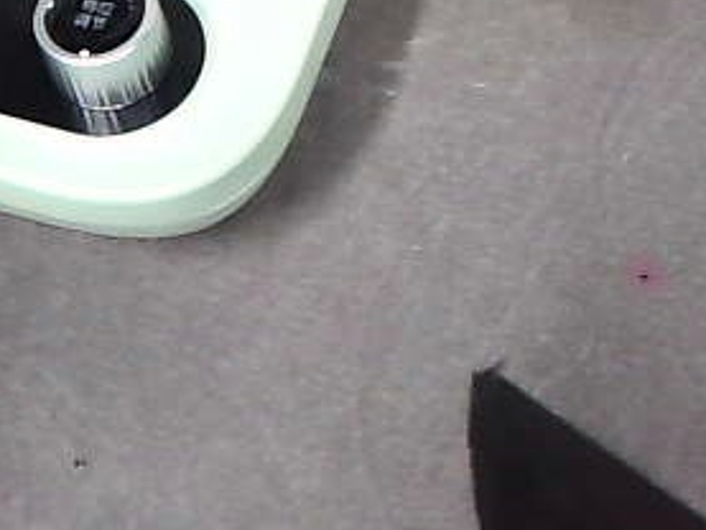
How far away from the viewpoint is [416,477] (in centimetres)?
31.0

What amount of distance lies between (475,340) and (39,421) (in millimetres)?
122

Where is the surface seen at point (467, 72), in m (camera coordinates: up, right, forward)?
(0.061, 0.036, 0.363)

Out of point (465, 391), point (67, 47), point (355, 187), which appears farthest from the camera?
point (355, 187)

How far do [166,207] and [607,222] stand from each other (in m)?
0.130

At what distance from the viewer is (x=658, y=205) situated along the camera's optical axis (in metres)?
0.341

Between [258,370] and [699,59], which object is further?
[699,59]

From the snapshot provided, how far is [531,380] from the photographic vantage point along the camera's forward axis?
0.320 meters

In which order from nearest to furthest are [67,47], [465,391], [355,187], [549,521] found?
1. [549,521]
2. [67,47]
3. [465,391]
4. [355,187]

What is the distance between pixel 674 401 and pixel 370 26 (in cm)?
14.6

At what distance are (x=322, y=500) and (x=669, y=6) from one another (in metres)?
0.190

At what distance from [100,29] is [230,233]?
82 mm

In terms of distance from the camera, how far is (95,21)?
0.928 feet

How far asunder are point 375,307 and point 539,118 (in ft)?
0.260

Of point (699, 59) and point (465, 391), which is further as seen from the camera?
point (699, 59)

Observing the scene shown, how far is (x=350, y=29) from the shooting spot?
14.61 inches

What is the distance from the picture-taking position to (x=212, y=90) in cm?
29.6

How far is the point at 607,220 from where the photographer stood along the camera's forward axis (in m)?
0.340

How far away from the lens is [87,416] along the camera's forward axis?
12.51 inches

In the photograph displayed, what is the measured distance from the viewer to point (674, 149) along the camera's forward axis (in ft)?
1.146

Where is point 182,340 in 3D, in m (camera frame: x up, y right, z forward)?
(-0.022, -0.048, 0.327)

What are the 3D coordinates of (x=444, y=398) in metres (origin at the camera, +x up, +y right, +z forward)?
(-0.035, 0.024, 0.319)

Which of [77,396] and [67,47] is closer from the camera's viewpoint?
[67,47]
